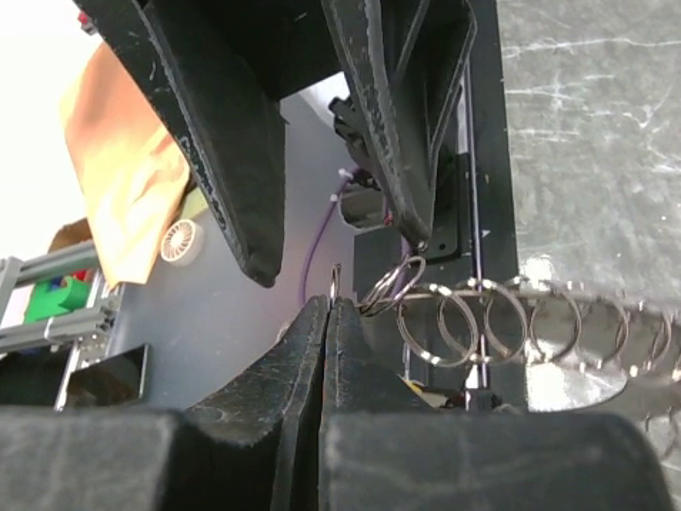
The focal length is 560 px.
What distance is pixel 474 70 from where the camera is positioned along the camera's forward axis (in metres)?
0.616

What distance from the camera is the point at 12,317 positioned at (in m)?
0.897

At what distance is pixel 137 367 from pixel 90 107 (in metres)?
0.457

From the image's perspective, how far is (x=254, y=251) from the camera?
153 millimetres

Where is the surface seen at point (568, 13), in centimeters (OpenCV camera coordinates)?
(24.0, -25.4, 57.4)

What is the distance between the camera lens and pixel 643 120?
48.0cm

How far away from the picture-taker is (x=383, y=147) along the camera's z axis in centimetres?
12.9

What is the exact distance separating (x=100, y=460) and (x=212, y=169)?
0.123 metres

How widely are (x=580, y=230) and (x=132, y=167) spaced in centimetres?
60.8

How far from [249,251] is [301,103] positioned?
0.628 meters

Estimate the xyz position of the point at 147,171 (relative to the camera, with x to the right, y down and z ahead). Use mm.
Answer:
(-271, -118, 788)

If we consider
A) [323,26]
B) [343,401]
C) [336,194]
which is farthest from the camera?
[336,194]

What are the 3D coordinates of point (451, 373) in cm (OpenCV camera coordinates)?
(9.4, 10.0, 47.7)

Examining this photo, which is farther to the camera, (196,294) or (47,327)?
(47,327)

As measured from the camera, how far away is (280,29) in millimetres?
176

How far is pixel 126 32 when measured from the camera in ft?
0.477

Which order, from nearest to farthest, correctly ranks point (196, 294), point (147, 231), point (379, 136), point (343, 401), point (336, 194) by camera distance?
1. point (343, 401)
2. point (379, 136)
3. point (336, 194)
4. point (196, 294)
5. point (147, 231)

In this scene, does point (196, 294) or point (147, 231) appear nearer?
point (196, 294)

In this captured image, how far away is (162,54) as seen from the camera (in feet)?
0.478

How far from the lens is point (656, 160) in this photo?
0.459 m

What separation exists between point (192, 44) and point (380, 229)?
0.435m

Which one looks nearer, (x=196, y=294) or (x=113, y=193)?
(x=196, y=294)

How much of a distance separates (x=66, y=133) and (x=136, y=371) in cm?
44.7
